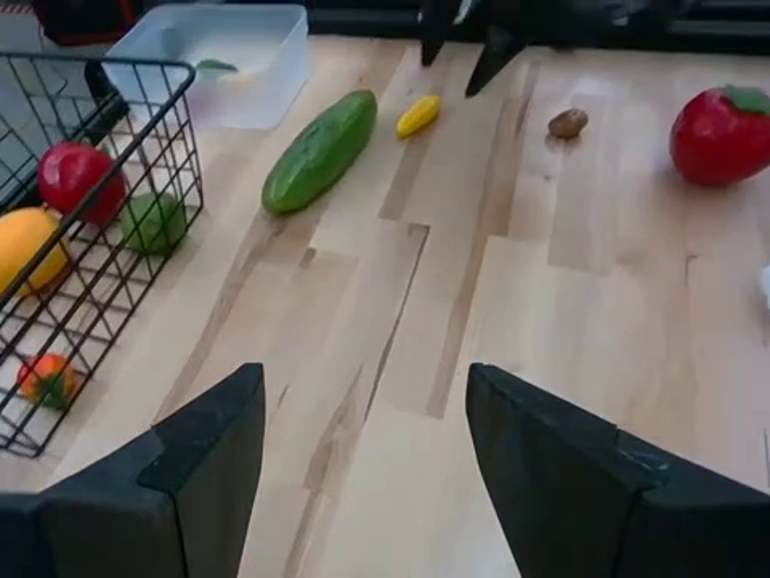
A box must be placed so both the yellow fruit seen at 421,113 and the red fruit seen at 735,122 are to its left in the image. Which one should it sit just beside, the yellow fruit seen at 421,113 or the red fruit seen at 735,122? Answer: The red fruit
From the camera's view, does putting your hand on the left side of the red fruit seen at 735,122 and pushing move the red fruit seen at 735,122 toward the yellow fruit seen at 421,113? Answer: No
